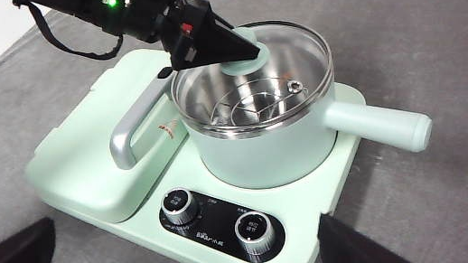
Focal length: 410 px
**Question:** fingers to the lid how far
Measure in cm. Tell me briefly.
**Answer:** roughly 28.4 cm

